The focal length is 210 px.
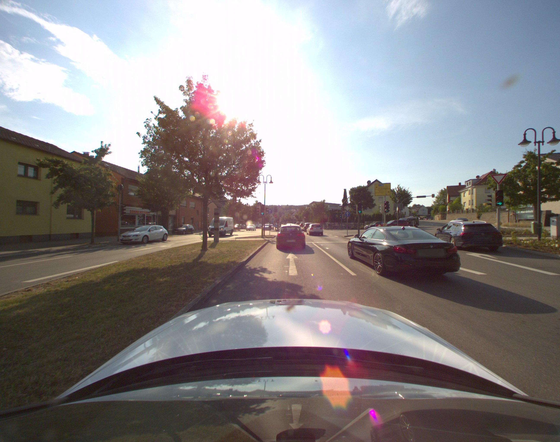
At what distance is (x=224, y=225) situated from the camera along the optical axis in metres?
26.6

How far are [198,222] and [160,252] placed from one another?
3659 centimetres

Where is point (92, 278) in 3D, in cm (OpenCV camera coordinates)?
(-521, 158, 571)

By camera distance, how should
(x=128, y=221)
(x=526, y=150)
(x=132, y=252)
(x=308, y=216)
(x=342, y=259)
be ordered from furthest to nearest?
(x=308, y=216), (x=128, y=221), (x=526, y=150), (x=132, y=252), (x=342, y=259)

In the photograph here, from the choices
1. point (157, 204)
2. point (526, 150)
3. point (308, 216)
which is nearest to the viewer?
point (526, 150)

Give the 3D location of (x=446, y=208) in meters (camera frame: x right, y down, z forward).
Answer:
(55.54, -3.68, 71.63)

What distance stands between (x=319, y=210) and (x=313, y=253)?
44196 millimetres

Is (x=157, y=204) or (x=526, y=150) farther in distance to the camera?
(x=157, y=204)

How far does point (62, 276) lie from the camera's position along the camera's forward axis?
6.20 metres

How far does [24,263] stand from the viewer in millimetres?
8474

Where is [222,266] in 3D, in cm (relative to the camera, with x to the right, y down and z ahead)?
(-198, 150, 673)

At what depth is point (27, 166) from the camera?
51.4 feet

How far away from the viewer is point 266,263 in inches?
312

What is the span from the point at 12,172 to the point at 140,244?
949 cm

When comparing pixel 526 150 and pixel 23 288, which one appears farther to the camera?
pixel 526 150

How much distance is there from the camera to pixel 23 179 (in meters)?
15.3

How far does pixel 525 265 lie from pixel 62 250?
22.6 meters

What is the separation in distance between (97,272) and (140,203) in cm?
2513

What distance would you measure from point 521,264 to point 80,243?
1029 inches

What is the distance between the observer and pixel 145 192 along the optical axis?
2442 cm

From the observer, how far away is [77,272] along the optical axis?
685 cm

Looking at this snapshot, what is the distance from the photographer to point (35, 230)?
16146 millimetres

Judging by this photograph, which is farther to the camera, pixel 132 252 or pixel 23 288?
pixel 132 252
